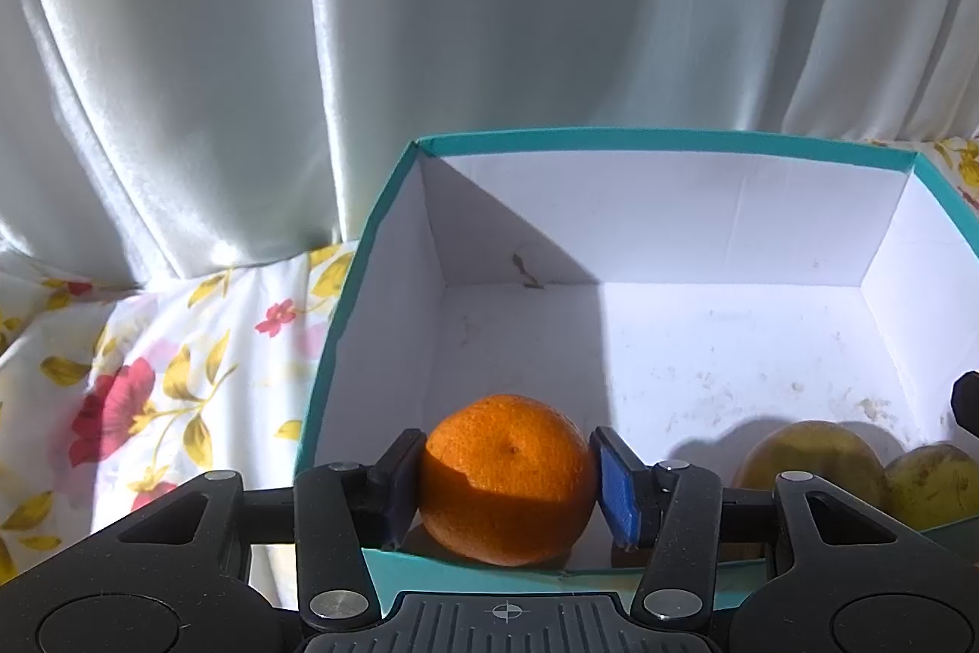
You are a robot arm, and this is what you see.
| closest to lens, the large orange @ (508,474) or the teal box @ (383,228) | large orange |
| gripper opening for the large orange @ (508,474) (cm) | 4 |
